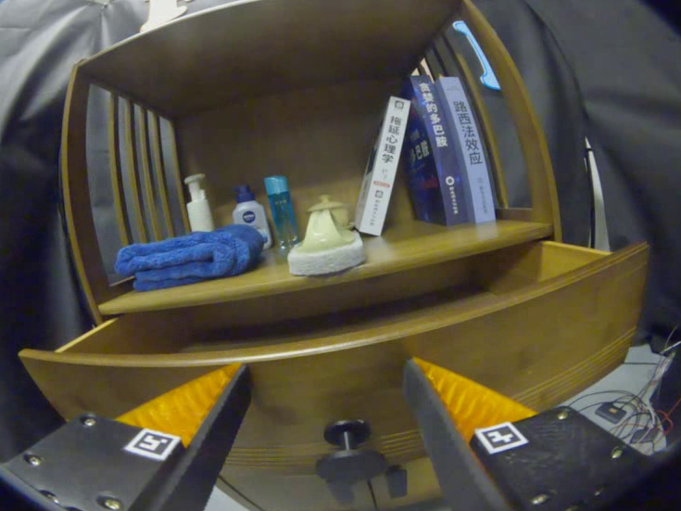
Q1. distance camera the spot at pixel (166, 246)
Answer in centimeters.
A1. 32.6

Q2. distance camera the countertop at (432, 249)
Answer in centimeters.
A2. 30.1

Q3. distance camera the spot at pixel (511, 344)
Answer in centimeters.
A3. 15.5

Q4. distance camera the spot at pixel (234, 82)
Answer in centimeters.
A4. 47.2

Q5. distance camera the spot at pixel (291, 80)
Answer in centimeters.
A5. 52.1

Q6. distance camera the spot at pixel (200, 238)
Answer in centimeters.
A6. 32.7

